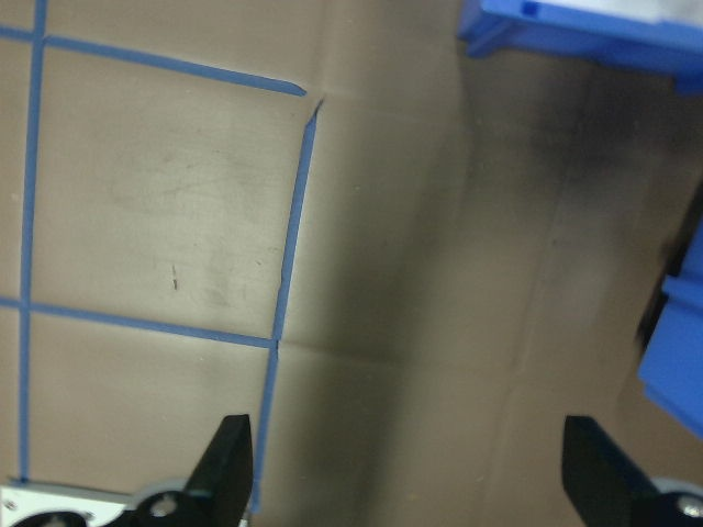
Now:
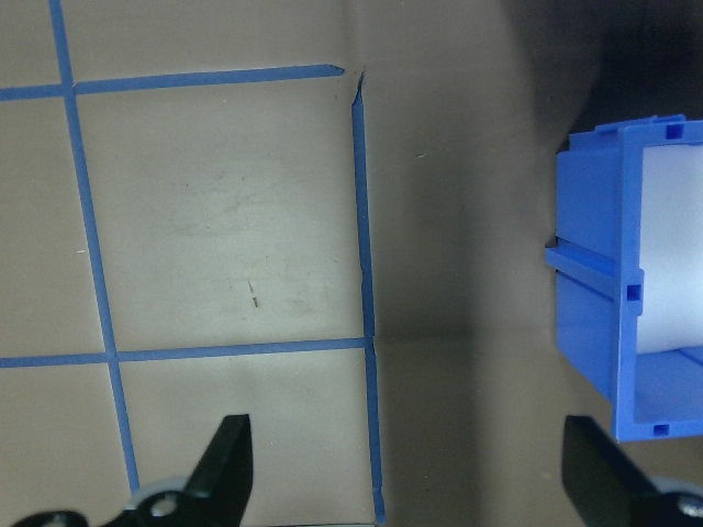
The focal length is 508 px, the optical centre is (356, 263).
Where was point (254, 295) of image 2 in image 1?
[175, 278]
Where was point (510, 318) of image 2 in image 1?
[406, 351]
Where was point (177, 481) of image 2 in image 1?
[62, 435]
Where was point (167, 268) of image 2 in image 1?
[97, 233]
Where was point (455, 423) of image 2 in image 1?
[336, 434]
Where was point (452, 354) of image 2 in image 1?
[347, 371]
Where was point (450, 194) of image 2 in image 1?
[377, 228]
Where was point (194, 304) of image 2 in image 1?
[116, 273]
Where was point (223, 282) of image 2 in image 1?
[148, 259]
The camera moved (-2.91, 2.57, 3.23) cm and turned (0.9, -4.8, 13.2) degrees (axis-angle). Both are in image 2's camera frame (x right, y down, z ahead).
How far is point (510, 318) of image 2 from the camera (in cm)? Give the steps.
In image 1: (406, 351)
Lens distortion: small
With the camera's turn undone = (406, 351) rotated by (-0.9, 4.8, -13.2) degrees = (469, 342)
Shift in x = 469 - 510 = -41 px
Pixels from centre = 469 - 356 = 113 px
Depth = (focal length * move right - pixels from centre * move ahead) / shift = (508 * (-2.91) - 113 * 3.23) / (-41) = (-1478.28 - 364.99) / (-41) = -1843.27 / (-41) = 45.0 cm
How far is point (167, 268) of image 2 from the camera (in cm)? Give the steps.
In image 1: (97, 233)
Lens distortion: small
With the camera's turn undone = (97, 233) rotated by (-0.9, 4.8, -13.2) degrees = (149, 295)
Shift in y = 295 - 268 = 27 px
Pixels from centre = 295 - 263 = 32 px
Depth = (focal length * move down - pixels from centre * move ahead) / shift = (508 * 2.57 - 32 * 3.23) / 27 = (1305.56 - 103.36) / 27 = 1202.2 / 27 = 44.5 cm
